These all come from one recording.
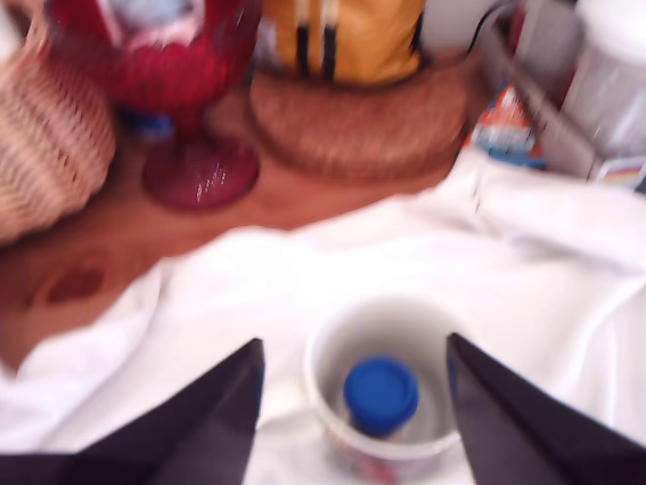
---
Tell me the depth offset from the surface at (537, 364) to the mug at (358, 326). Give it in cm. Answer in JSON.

{"answer_cm": -5.0}

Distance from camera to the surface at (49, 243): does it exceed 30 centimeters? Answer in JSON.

{"answer": true}

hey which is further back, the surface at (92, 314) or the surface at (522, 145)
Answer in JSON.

{"answer": "surface at (522, 145)"}

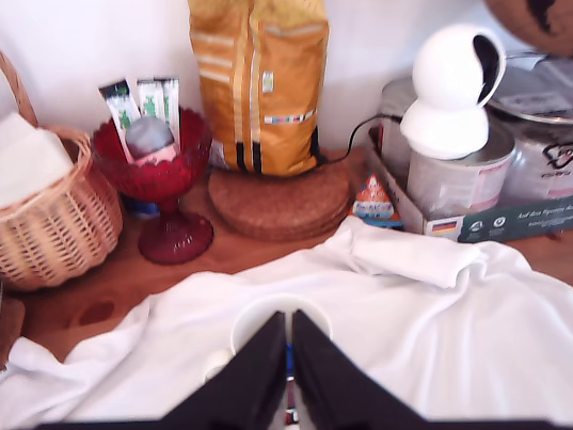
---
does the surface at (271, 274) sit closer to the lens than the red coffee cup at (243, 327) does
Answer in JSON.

{"answer": false}

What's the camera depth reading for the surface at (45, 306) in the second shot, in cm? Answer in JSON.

{"answer_cm": 52.2}

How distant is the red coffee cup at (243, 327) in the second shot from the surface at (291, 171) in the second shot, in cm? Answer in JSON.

{"answer_cm": 25.7}

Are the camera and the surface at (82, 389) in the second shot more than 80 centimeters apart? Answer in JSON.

{"answer": false}

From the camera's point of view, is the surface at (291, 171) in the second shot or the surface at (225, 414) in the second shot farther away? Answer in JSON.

{"answer": "surface at (291, 171) in the second shot"}

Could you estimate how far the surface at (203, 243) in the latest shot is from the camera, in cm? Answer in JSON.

{"answer_cm": 58.2}

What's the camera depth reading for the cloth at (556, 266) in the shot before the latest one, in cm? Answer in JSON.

{"answer_cm": 35.1}

